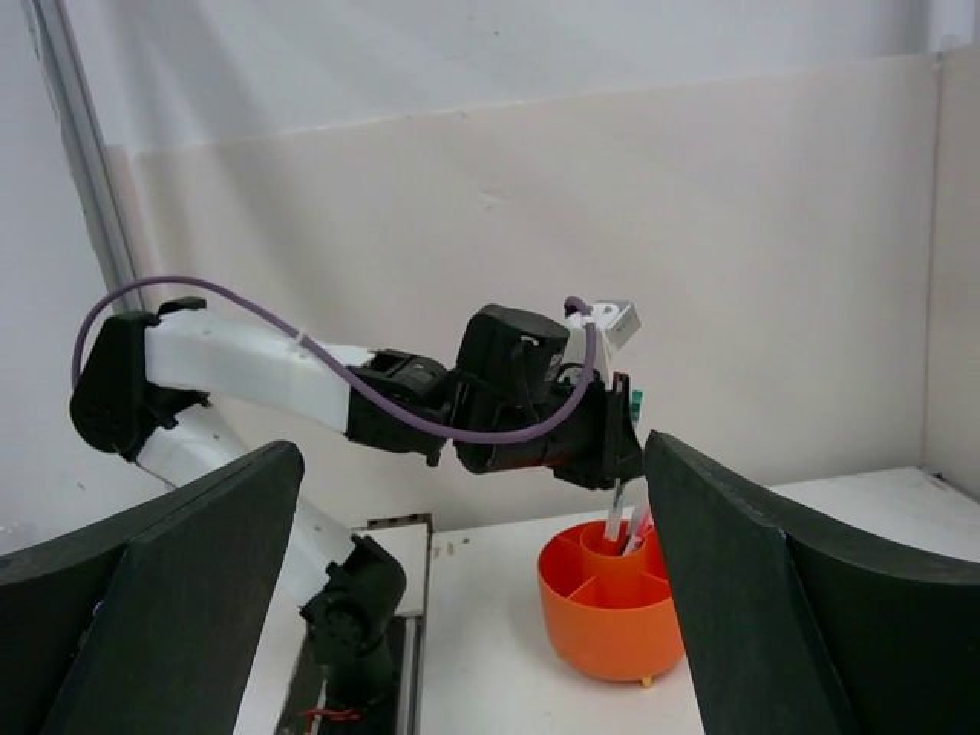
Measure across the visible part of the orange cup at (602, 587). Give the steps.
Physical size ≈ 13.9 cm
Opposite edges: (587, 524), (625, 680)
Apparent size = sqrt((625 - 587)^2 + (680 - 524)^2) = 161 px
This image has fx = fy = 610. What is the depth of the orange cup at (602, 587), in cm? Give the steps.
Distance from the camera = focal length * physical size / apparent size = 610 * 13.9 / 161 = 52.7 cm
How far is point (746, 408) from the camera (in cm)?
85.3
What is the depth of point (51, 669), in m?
0.066
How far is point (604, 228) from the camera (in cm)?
78.6
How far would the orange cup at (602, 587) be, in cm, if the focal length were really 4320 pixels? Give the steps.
Distance from the camera = focal length * physical size / apparent size = 4320 * 13.9 / 161 = 373.0 cm
